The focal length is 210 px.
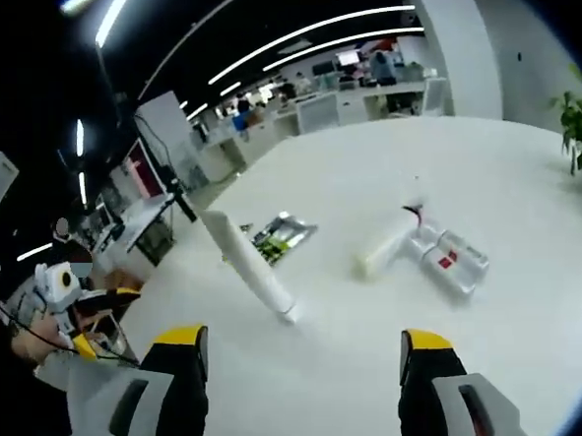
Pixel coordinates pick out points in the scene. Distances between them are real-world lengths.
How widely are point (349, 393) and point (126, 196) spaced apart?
17.636 feet

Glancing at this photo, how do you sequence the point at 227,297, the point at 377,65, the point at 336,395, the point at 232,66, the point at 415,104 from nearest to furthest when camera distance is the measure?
1. the point at 336,395
2. the point at 227,297
3. the point at 415,104
4. the point at 377,65
5. the point at 232,66

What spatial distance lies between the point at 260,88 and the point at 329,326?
6193 millimetres

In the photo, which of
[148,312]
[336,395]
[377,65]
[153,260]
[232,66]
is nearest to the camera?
[336,395]

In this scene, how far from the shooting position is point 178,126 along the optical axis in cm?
393.2

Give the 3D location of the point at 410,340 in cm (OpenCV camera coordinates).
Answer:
(5.7, 5.7, 7.4)

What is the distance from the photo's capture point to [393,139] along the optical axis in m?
0.620

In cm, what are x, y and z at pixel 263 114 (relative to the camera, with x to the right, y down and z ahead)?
(-42.7, -159.8, 290.7)

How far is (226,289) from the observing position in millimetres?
366

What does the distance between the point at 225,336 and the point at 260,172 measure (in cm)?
66.5

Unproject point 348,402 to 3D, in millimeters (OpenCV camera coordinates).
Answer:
(59, 192, 148)

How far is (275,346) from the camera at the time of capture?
23.9 cm

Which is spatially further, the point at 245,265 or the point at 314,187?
the point at 314,187

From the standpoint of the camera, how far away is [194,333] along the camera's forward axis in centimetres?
8.9

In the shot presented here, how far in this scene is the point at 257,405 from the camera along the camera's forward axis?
6.83 inches

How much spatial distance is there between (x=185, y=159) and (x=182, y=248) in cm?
393.5

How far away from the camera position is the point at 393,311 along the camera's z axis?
21.4cm

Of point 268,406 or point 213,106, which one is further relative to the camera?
point 213,106

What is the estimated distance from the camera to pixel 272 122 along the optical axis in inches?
96.31

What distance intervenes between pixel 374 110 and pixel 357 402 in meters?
2.690

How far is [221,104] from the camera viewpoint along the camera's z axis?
4.986 m

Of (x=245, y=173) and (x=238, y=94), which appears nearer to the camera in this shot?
(x=245, y=173)

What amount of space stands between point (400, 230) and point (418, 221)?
37 millimetres
